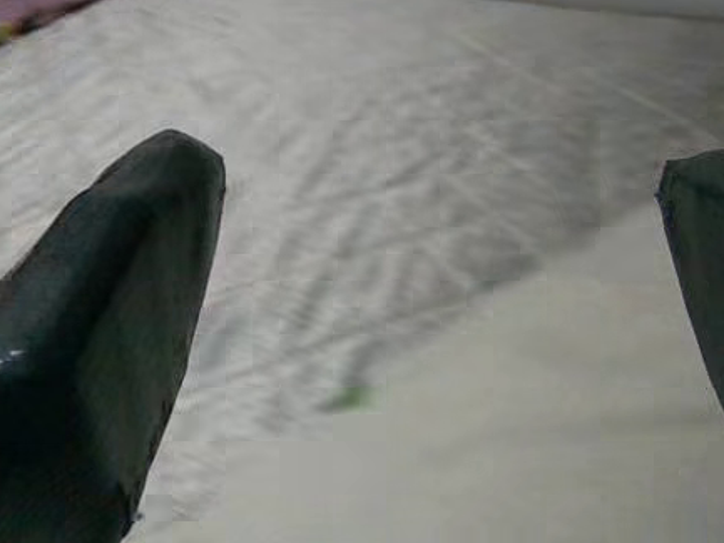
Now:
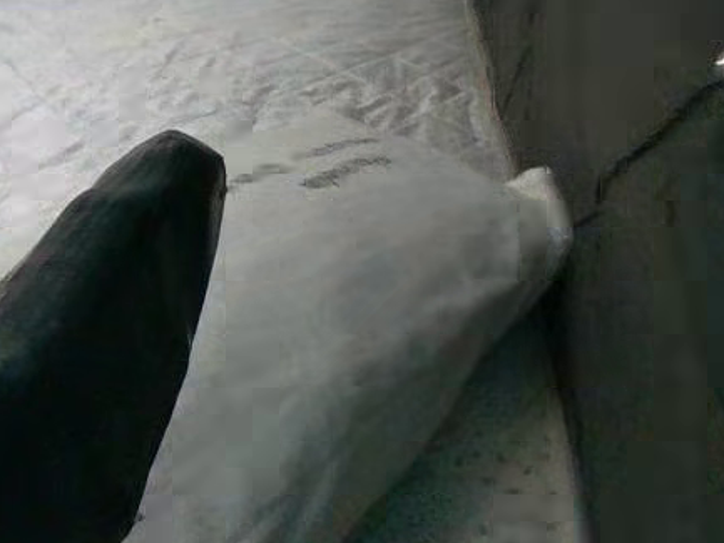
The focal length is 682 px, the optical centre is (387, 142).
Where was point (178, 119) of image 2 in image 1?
[512, 149]
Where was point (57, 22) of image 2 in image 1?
[352, 30]
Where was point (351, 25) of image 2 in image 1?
[659, 63]
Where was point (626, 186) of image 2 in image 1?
out of view
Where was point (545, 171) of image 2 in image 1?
out of view
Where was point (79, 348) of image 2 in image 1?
on the gripper
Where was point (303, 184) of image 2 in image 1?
out of view
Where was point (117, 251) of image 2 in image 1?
on the gripper
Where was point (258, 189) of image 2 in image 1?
out of view
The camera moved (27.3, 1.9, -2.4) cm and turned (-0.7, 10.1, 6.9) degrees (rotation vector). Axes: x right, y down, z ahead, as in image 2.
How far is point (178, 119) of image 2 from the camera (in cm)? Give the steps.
Match in image 1: (512, 149)
Lens distortion: small
Corrected for the turn = (512, 149) rotated by (0.7, -10.1, -6.9) degrees = (390, 133)
Disparity in x = 390 - 178 = 212 px
Pixels from centre = 390 - 387 = 3 px
Depth = (focal length * move right - pixels from centre * move ahead) / disparity = (682 * 27.3 - 3 * (-2.4)) / 212 = (18618.6 - (-7.2)) / 212 = 18625.8 / 212 = 87.9 cm
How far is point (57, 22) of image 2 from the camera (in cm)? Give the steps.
Match in image 1: (352, 30)
Lens distortion: small
Corrected for the turn = (352, 30) rotated by (0.7, -10.1, -6.9) degrees = (215, 31)
Disparity in x = 215 - 57 = 158 px
Pixels from centre = 215 - 387 = -172 px
Depth = (focal length * move right - pixels from centre * move ahead) / disparity = (682 * 27.3 - (-172) * (-2.4)) / 158 = (18618.6 - 412.8) / 158 = 18205.8 / 158 = 115.2 cm
